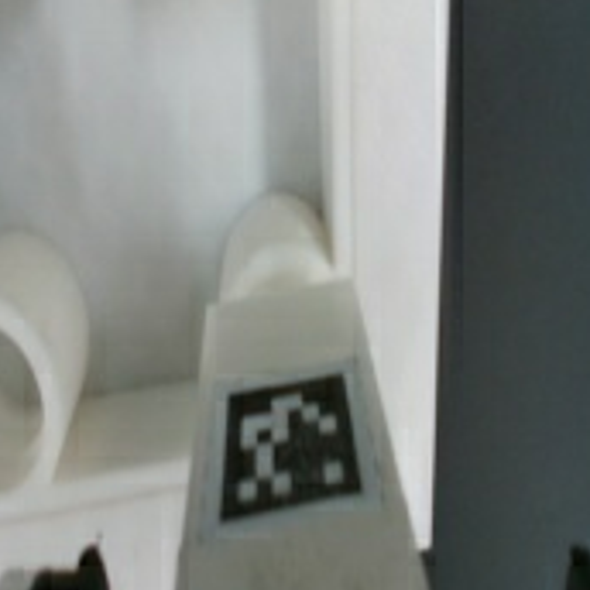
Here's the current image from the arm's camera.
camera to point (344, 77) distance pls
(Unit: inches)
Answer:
Around 4.7 in.
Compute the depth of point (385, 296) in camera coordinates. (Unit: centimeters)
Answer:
Depth: 13.0 cm.
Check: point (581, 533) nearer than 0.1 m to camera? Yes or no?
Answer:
no
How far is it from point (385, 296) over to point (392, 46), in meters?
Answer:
The distance is about 0.033 m.
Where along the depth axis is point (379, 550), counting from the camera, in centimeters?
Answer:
7.1 cm, roughly.
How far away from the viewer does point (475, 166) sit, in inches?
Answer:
That's 6.1 in.
